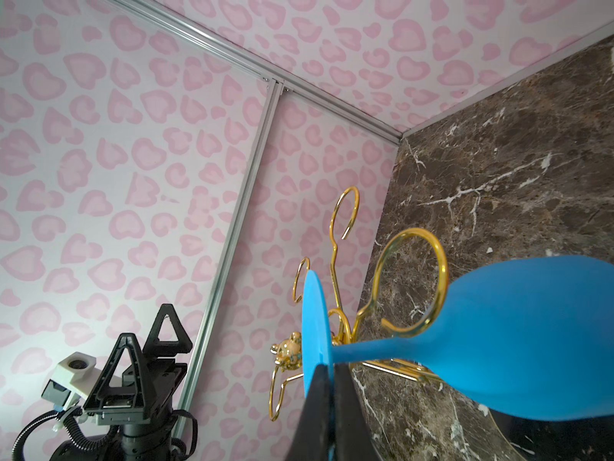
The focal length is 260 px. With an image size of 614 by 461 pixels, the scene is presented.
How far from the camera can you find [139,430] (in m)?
0.337

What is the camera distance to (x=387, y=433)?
50.6 cm

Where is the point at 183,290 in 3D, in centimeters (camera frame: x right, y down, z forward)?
(-31.6, 14.6, 70.0)

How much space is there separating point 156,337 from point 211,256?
12.37 inches

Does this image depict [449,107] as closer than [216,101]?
Yes

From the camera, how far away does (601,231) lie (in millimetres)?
268

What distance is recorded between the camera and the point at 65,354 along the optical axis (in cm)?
64.7

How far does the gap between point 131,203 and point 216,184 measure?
195 mm

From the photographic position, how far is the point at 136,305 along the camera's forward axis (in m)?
0.676

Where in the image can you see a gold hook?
(412, 231)

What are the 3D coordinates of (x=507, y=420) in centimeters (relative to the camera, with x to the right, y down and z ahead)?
(24.7, 21.9, 29.4)

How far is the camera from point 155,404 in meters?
0.324

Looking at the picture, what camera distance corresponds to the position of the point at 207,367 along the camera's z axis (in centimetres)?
72.0

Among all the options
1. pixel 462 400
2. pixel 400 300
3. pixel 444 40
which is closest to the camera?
pixel 462 400

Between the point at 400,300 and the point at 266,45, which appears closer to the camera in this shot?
the point at 400,300

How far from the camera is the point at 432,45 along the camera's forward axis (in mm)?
468

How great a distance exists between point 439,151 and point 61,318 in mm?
942

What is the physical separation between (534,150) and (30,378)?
108.8cm
